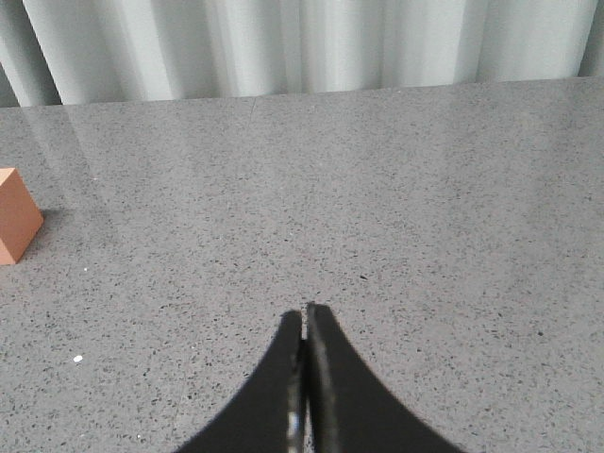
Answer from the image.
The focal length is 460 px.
Q: how far away is point <515, 63> from the camera in this shot
Use a full sentence.
A: In this image, the depth of point <515, 63> is roughly 0.643 m.
Q: Estimate the camera's range to point <376, 119>. Use a full sentence.
A: Point <376, 119> sits 0.576 m from the camera.
Q: distance from camera to point <44, 19>? Use a full sentence.
A: The distance from the camera to point <44, 19> comes out to 0.601 m.
